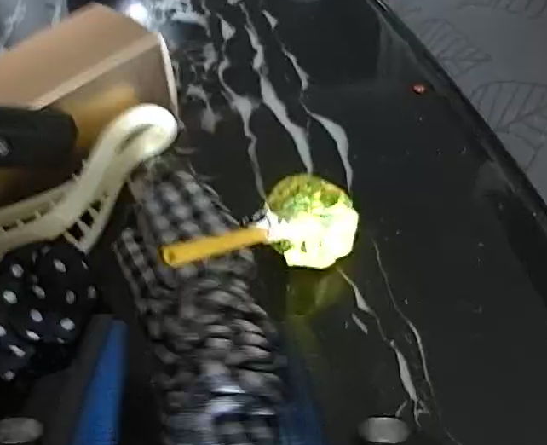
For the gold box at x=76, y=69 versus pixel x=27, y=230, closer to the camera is pixel x=27, y=230.
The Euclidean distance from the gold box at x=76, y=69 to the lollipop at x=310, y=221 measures 9.5 centimeters.
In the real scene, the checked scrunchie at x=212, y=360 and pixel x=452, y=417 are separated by 6.9 centimeters, point to point.
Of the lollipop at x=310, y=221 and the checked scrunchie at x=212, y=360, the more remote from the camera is the lollipop.
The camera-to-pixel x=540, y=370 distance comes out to 13.3 centimeters.
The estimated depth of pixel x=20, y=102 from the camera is 15.2 centimeters.
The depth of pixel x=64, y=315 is 12.8 centimeters.
